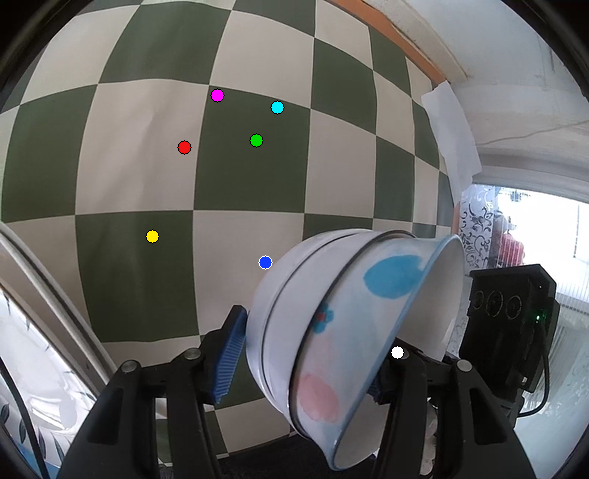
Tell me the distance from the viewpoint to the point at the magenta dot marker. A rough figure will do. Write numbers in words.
Twelve centimetres
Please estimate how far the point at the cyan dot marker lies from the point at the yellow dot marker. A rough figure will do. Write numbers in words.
Twelve centimetres
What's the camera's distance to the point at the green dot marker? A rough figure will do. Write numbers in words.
Fourteen centimetres
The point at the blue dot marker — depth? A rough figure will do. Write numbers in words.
Sixteen centimetres
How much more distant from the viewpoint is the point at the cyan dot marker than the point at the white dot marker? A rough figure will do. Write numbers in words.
Six centimetres
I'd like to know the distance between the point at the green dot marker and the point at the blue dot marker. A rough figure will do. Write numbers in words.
Eight centimetres
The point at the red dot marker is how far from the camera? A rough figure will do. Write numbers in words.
Eleven centimetres
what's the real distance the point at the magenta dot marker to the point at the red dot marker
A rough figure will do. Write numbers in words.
Four centimetres
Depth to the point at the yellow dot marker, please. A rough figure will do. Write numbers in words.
Eleven centimetres
